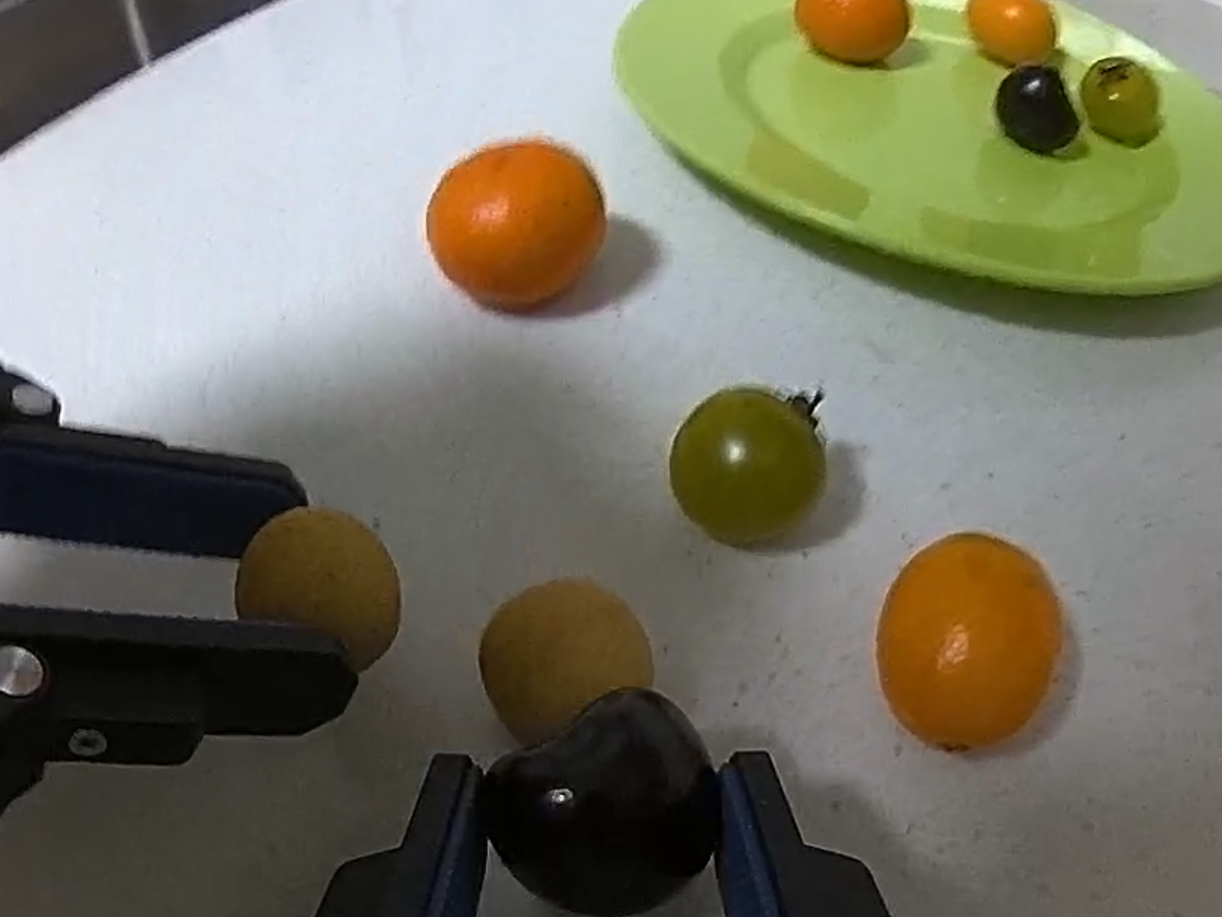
In the wrist camera image, does the green plate @ (890, 157) need to be moved right or left to be at the dark purple fruit @ (605, 815)?
Answer:
left
Given the green tomato @ (748, 455), is the green plate @ (890, 157) down or up from it in the picture?
Answer:
up
Work out the camera-relative left/right, up/down and forward/back move that takes the green tomato @ (748, 455) to the spot where the dark purple fruit @ (605, 815) is.
Answer:
left by 2.5 cm, down by 4.5 cm, back by 5.4 cm
